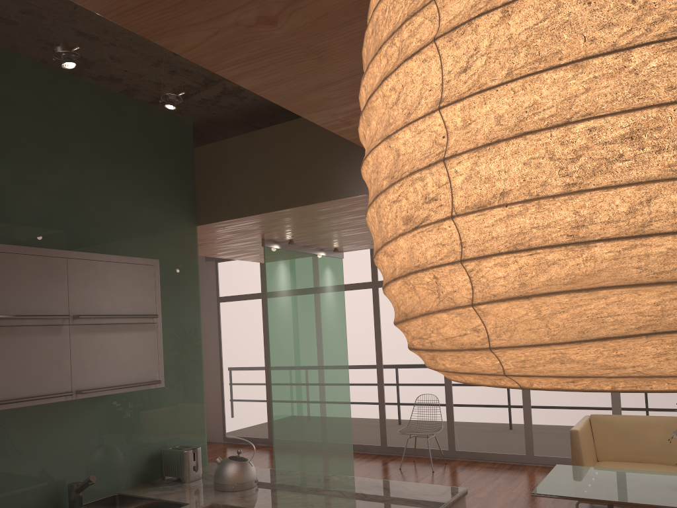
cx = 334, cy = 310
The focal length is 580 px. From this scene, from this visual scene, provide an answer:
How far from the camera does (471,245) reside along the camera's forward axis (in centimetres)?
33

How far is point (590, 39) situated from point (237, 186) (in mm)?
3934

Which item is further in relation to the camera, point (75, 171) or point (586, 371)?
point (75, 171)

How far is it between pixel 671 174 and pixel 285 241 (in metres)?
4.99

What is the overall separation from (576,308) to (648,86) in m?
0.11

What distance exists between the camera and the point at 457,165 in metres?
0.32

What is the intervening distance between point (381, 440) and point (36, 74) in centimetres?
647

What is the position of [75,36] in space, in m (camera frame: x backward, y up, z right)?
(-3.03, 1.42, -1.34)

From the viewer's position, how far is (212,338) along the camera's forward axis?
1011 centimetres

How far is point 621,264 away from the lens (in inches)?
11.1

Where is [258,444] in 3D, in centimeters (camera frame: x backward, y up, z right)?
(-958, -220, -125)

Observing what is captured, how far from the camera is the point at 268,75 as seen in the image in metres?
2.24

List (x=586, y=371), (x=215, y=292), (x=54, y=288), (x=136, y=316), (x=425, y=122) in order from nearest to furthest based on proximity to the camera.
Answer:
(x=586, y=371) → (x=425, y=122) → (x=54, y=288) → (x=136, y=316) → (x=215, y=292)

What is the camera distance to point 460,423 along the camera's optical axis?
7.78 meters

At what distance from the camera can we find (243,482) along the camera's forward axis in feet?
11.2

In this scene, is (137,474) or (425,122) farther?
(137,474)

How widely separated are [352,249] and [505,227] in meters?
5.60

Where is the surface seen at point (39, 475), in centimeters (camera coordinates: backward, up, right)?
(-313, -88, -158)

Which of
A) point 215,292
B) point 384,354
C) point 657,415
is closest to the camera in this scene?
point 657,415

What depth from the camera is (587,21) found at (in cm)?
28

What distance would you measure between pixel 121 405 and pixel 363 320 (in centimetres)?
526

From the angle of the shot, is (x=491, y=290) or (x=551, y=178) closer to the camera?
(x=551, y=178)

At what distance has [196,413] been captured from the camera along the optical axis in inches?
162
